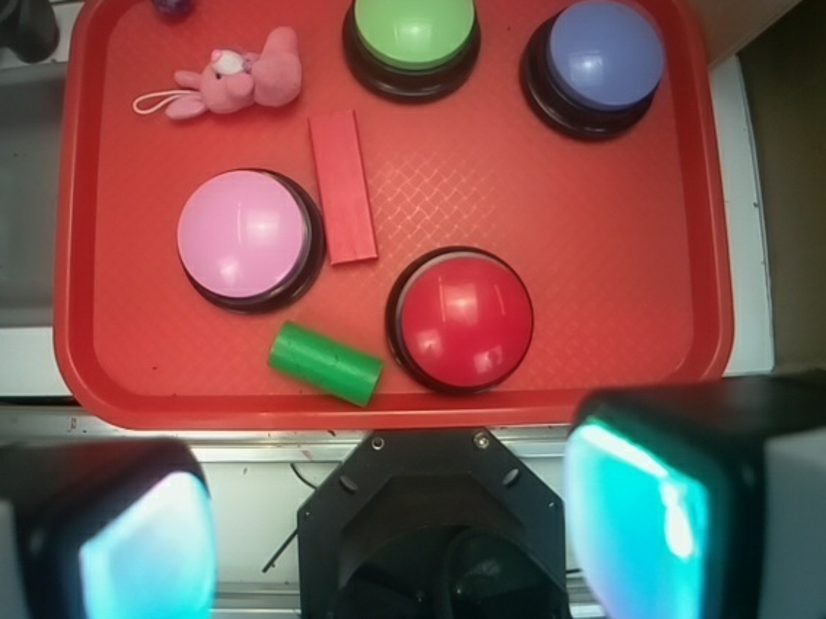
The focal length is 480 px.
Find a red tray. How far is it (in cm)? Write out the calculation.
Pixel: (611, 229)
Edges: (60, 193), (718, 184)
Span in the image = √((718 − 60)² + (193 − 184)²) = 658 px
True span ≈ 41.1 cm
Distance = focal length × true span / span in the image = 480 × 41.1 / 658 = 30.0 cm
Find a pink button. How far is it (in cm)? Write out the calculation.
Pixel: (242, 238)
Edges: (178, 234), (308, 234)
Span in the image = 308 − 178 = 130 px
True span ≈ 7.2 cm
Distance = focal length × true span / span in the image = 480 × 7.2 / 130 = 26.6 cm
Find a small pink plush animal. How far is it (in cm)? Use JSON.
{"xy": [238, 80], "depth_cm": 26.8}
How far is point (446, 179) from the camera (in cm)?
29.9
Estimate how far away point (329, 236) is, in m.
0.281
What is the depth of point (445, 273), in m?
0.261
